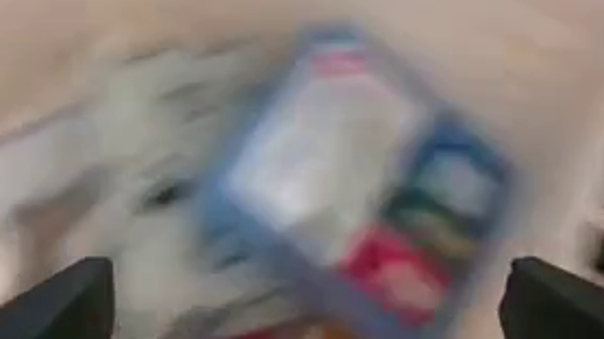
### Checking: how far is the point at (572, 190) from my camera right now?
32.3 centimeters

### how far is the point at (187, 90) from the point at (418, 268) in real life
19.5 centimeters

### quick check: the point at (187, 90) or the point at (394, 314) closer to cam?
The point at (394, 314)

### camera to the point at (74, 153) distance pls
47.1 centimeters

